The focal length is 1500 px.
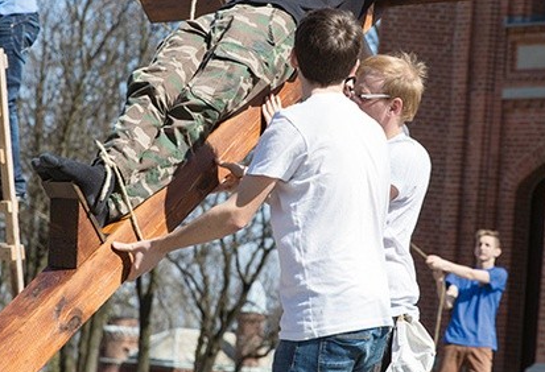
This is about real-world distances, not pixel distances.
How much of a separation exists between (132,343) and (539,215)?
3247cm

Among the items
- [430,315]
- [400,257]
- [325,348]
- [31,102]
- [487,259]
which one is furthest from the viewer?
[31,102]

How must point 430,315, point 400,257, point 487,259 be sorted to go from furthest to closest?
point 430,315, point 487,259, point 400,257

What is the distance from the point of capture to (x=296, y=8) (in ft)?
17.6

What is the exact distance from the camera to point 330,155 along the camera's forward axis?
456 centimetres

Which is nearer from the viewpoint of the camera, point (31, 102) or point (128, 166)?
point (128, 166)

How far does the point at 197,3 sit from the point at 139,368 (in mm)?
39129

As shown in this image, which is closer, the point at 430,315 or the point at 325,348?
the point at 325,348

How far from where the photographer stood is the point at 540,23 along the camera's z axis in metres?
22.5

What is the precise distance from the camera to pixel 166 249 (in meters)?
4.75

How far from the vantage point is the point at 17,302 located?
4698 mm

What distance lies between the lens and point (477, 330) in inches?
451

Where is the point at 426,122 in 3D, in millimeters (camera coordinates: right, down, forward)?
(2409, -1000, 23496)

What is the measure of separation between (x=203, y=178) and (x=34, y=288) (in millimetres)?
708

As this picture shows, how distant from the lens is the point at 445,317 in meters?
21.4

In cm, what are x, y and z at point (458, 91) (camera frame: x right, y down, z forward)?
(286, -145, 2316)

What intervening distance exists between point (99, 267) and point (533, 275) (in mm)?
18840

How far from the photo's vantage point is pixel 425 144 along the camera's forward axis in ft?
77.9

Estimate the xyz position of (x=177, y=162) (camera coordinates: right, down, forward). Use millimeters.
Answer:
(-312, -76, 4921)

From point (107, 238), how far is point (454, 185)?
18460mm

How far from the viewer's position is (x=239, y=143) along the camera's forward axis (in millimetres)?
5177

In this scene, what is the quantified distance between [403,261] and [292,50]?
1122 millimetres

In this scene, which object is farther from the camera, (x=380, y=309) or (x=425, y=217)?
(x=425, y=217)
